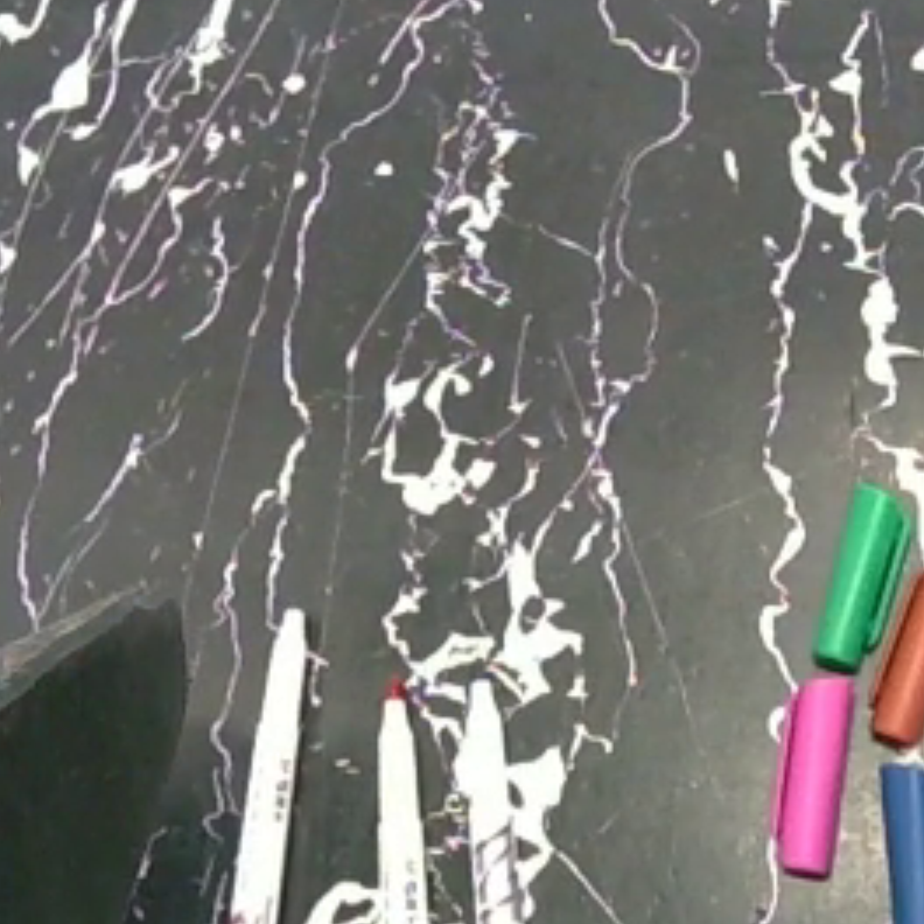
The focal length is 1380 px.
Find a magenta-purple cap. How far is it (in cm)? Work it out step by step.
Position in the image: (817, 729)
Edges: (798, 876), (823, 678)
Apparent size = √((823 - 798)² + (876 - 678)²) = 200 px
Real size ≈ 4.2 cm
Distance from the camera = focal length · real size / apparent size = 1380 · 4.2 / 200 = 29.0 cm
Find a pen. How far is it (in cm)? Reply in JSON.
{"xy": [257, 883], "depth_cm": 31.5}
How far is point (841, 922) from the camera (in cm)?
29.4
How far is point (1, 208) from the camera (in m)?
0.425
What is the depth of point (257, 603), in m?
0.353
